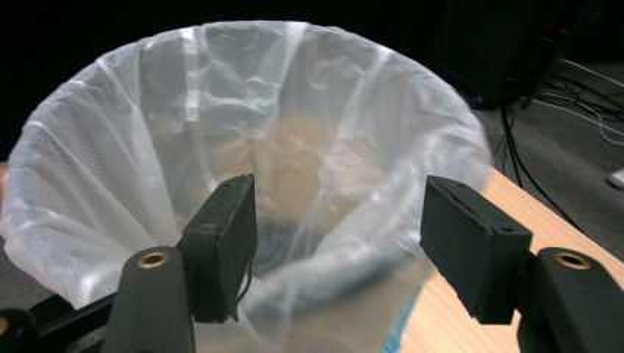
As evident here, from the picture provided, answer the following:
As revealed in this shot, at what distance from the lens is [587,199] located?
1.285 m

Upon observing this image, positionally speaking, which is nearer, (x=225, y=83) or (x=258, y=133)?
(x=225, y=83)

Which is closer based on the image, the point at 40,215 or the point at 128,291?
the point at 128,291

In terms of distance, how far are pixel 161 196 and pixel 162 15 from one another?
0.909 meters

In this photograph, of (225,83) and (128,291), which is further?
(225,83)

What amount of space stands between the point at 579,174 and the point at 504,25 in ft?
2.386

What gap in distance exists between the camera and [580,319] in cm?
5.0

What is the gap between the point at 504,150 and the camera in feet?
4.806

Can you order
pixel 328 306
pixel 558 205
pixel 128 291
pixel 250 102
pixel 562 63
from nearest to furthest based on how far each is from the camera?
pixel 128 291 < pixel 328 306 < pixel 250 102 < pixel 558 205 < pixel 562 63

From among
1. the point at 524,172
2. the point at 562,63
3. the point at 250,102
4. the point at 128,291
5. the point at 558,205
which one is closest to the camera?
the point at 128,291

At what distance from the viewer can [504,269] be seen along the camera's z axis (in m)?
0.069

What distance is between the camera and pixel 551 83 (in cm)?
187.4

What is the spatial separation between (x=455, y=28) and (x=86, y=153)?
1.747m

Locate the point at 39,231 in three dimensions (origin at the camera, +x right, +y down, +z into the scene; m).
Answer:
(-0.113, 0.023, 0.132)

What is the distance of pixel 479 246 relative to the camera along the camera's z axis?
72 mm

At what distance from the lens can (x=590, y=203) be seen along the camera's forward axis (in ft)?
4.166

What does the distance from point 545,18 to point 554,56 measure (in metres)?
0.254

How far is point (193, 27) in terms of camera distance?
250 millimetres

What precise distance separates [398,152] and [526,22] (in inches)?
60.40

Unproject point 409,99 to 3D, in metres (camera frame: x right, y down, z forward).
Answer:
(0.065, -0.051, 0.212)

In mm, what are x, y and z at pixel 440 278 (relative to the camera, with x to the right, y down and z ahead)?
(161, 128, 398)

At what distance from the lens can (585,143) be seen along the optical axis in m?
1.517

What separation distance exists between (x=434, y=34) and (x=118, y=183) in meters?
1.779
